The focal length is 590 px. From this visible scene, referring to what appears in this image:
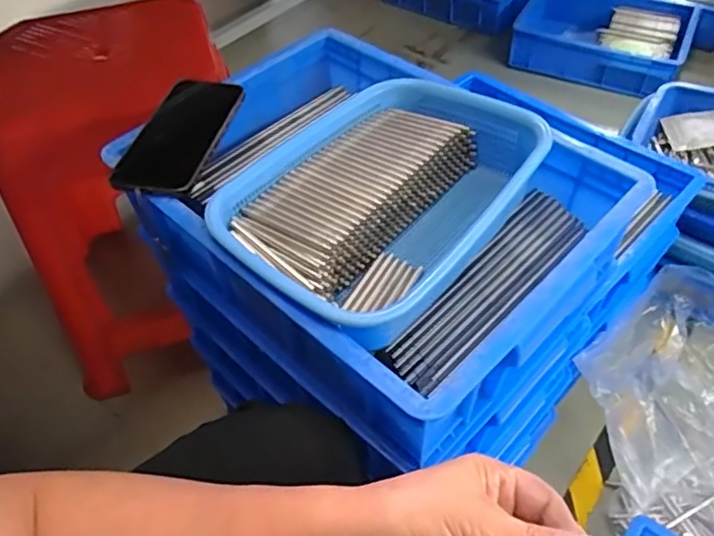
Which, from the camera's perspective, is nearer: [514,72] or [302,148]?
[302,148]

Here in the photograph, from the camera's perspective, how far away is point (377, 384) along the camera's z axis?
384mm

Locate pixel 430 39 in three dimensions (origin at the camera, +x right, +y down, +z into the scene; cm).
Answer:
(21.2, -66.1, 169.6)

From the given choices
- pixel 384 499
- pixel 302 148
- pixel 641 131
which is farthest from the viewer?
pixel 641 131

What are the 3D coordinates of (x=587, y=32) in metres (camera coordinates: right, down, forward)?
(0.630, -0.643, 1.606)

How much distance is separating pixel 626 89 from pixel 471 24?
48.1 centimetres

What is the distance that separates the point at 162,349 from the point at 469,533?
28.55 inches

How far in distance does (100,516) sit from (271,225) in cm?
25.4

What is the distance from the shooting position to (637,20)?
1505 millimetres

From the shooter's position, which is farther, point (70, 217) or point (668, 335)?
point (668, 335)

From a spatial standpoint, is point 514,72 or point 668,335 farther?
point 514,72

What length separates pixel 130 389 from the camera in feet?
3.063

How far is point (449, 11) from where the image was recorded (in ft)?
5.625

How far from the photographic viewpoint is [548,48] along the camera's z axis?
1454 millimetres

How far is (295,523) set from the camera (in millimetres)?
310

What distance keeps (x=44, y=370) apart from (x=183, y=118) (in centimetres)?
57.1

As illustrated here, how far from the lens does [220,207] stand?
19.12 inches

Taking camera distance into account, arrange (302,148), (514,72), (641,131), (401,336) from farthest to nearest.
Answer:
(514,72) → (641,131) → (302,148) → (401,336)

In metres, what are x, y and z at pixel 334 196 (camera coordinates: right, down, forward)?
(-0.020, -0.063, 0.520)

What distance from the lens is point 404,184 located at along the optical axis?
534mm

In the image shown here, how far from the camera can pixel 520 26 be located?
1475 millimetres

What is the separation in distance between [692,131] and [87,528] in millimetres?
1005

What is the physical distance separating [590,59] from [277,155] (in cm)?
115.9
